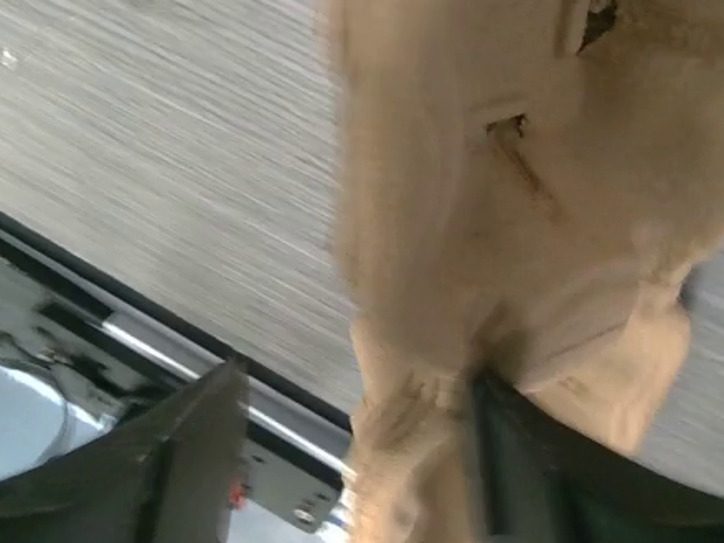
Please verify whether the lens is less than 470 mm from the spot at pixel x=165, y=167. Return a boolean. true
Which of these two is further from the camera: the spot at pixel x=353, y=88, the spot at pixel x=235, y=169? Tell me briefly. That's the spot at pixel x=235, y=169.
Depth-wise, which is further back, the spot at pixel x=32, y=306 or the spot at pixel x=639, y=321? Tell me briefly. The spot at pixel x=32, y=306 is farther.
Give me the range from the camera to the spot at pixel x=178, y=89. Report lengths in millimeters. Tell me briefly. Maybe 223 mm.
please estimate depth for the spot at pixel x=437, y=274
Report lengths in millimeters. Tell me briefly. Roughly 132 mm from the viewpoint.
